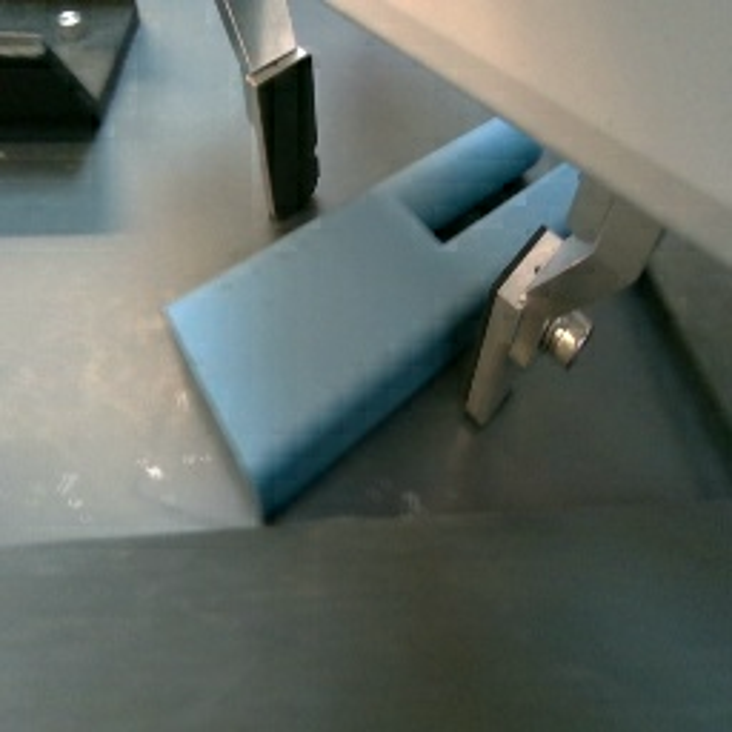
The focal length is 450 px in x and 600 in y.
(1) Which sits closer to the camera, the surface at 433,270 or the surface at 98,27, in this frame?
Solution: the surface at 433,270
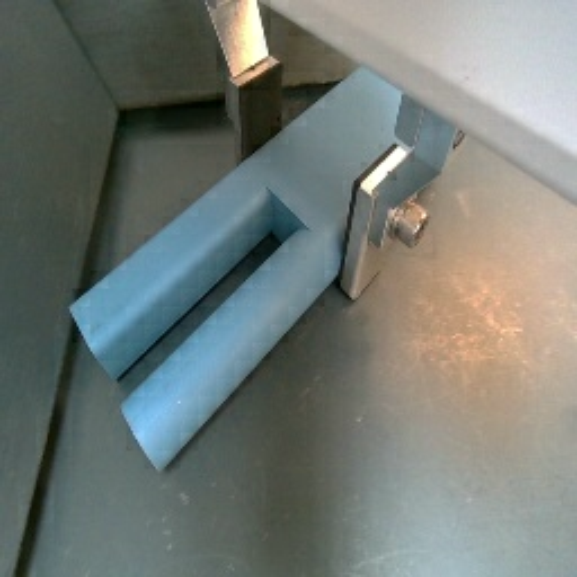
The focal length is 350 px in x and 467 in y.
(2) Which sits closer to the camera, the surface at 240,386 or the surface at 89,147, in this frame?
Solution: the surface at 240,386
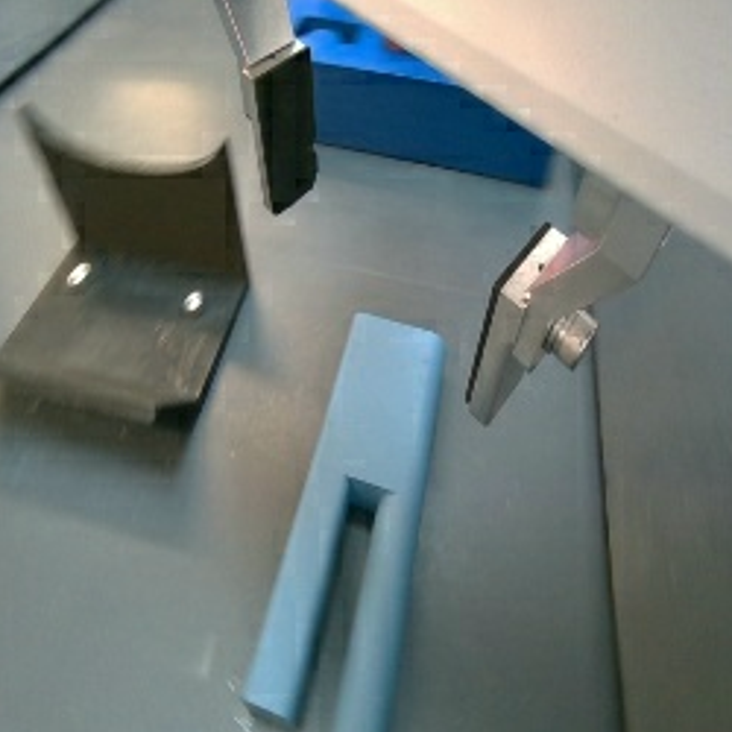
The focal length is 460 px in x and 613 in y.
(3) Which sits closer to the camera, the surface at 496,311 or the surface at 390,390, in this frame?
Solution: the surface at 496,311
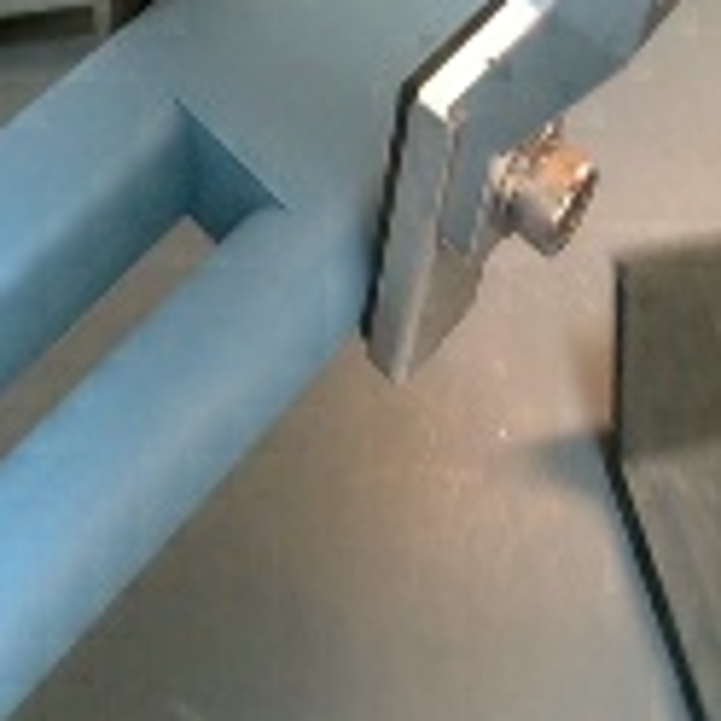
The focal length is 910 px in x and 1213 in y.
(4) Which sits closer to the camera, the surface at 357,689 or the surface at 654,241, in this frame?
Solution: the surface at 357,689
